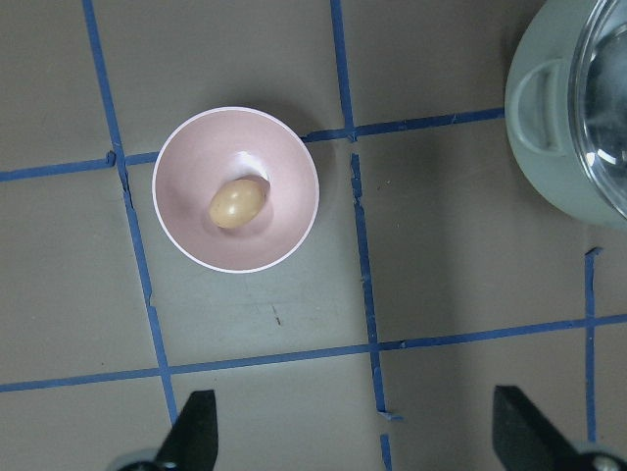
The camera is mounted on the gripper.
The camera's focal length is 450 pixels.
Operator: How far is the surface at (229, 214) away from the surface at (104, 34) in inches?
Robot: About 8.4 inches
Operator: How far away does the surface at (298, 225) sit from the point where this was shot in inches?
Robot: About 17.0 inches
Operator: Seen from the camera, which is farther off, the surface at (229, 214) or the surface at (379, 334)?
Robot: The surface at (379, 334)
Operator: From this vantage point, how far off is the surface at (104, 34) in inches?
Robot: About 17.3 inches
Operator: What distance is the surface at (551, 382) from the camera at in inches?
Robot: About 20.2 inches
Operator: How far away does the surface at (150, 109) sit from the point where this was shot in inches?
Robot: About 17.9 inches
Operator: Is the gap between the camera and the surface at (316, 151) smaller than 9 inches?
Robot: No
